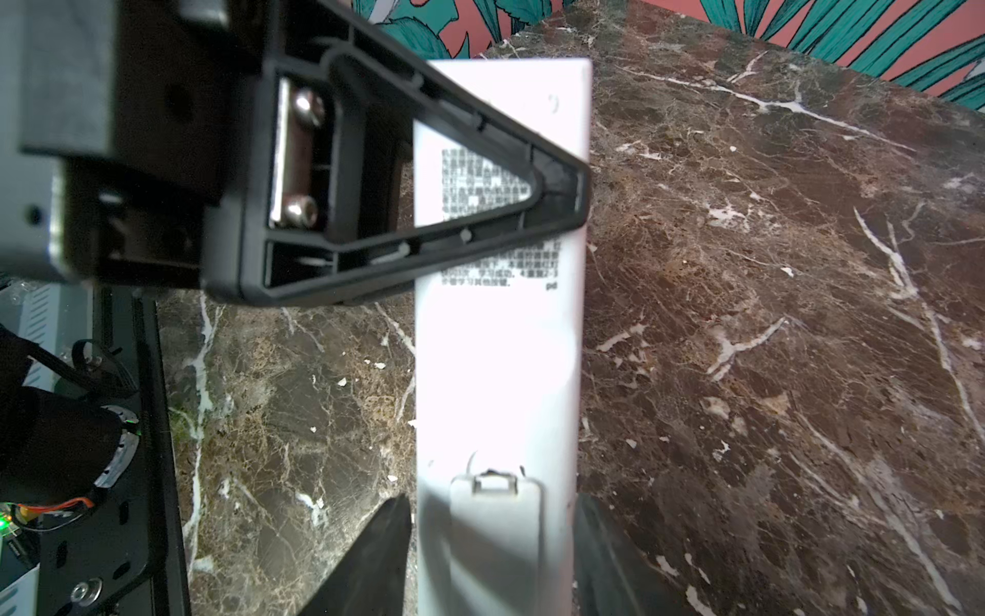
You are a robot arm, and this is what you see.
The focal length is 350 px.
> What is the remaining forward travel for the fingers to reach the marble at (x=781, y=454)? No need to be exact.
~8 centimeters
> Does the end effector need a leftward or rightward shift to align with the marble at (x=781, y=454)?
right
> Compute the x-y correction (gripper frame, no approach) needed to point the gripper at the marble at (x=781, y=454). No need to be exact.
right by 17 centimeters, down by 7 centimeters
